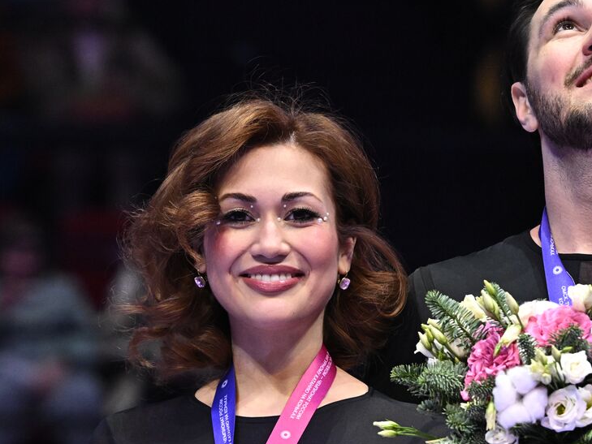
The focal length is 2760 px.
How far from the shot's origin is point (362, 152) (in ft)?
18.5

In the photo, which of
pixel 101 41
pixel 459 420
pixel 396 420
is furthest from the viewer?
pixel 101 41

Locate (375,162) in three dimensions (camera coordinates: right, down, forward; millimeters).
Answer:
(235, -175, 8148)

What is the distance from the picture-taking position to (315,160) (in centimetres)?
541

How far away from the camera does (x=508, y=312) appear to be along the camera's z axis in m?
4.58

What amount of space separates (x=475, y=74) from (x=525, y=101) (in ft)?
28.4

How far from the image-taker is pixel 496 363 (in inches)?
170

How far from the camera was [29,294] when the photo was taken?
11.5 meters

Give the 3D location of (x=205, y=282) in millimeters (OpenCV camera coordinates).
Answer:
(-181, 121, 5552)

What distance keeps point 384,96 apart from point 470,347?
9741 mm

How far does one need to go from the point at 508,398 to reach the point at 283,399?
1227 millimetres

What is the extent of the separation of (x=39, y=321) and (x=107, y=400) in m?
0.49

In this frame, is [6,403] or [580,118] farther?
[6,403]

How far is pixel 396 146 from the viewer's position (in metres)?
10.4

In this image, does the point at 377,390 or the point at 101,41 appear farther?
the point at 101,41

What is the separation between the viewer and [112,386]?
1204 cm

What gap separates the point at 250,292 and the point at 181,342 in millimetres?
436

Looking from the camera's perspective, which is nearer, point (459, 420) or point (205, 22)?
point (459, 420)

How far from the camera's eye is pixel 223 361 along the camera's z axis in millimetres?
5582

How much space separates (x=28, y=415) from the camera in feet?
36.9

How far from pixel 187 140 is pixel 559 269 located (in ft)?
2.62

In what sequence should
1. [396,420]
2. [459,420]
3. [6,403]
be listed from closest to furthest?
[459,420], [396,420], [6,403]

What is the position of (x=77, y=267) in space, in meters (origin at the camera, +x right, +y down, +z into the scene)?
(-1.04, 0.22, 13.09)
